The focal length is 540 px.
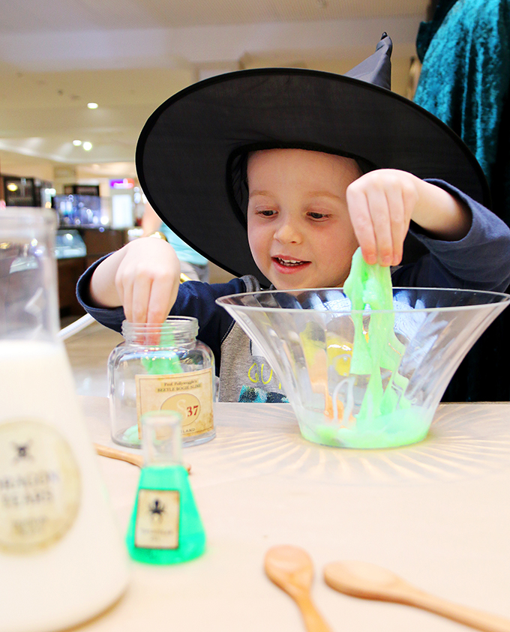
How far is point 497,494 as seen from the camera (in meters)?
0.41

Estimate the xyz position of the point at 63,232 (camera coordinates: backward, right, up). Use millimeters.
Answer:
(-5906, -2103, 922)

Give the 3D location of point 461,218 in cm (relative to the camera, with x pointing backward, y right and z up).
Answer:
(-69, 27, 13)

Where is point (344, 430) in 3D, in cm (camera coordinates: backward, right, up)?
(-53, 9, -11)

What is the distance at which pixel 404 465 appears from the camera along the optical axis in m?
0.47

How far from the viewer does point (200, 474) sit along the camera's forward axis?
46 centimetres

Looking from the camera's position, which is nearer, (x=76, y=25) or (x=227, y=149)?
(x=227, y=149)

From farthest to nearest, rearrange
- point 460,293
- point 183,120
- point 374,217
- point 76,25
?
point 76,25 → point 183,120 → point 460,293 → point 374,217

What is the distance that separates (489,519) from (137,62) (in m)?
5.82

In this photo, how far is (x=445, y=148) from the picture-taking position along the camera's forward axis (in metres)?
0.77

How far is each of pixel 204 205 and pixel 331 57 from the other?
15.6 feet

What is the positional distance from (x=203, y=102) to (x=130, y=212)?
876 centimetres

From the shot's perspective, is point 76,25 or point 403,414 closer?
point 403,414

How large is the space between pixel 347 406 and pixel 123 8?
498 centimetres

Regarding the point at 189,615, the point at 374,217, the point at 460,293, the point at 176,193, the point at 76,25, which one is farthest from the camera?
the point at 76,25

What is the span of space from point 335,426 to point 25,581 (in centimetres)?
35

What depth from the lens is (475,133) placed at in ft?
3.11

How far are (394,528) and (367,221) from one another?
0.96 ft

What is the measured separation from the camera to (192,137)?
889 millimetres

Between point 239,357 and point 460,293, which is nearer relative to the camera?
point 460,293

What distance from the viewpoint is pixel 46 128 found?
8.87m

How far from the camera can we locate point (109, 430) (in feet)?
1.93

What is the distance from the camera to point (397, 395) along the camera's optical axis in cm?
55
